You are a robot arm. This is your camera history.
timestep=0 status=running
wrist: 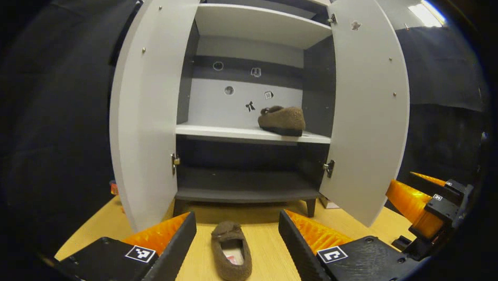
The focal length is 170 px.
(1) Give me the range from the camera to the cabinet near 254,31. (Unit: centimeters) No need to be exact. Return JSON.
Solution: {"answer_cm": 52}
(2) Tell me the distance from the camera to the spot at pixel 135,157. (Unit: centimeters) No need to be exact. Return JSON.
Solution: {"answer_cm": 21}
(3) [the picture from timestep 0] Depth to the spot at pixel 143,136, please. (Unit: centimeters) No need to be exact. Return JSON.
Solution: {"answer_cm": 24}
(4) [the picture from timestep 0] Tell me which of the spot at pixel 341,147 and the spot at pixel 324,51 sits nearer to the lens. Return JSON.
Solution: {"answer": "spot at pixel 341,147"}
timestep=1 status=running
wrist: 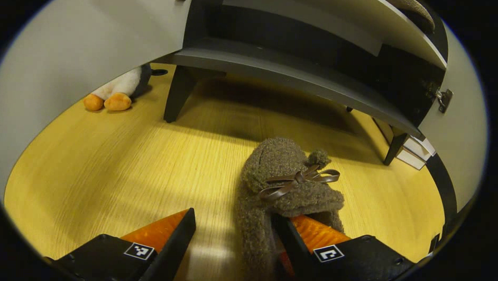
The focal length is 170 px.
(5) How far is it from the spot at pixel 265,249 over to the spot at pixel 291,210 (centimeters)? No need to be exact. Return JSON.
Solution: {"answer_cm": 4}
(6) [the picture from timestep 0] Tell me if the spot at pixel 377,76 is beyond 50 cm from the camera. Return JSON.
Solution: {"answer": false}
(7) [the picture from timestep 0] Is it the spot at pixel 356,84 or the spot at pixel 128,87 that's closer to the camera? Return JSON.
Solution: {"answer": "spot at pixel 128,87"}
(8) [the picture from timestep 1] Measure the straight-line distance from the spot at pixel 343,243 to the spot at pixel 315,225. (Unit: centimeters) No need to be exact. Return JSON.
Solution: {"answer_cm": 4}
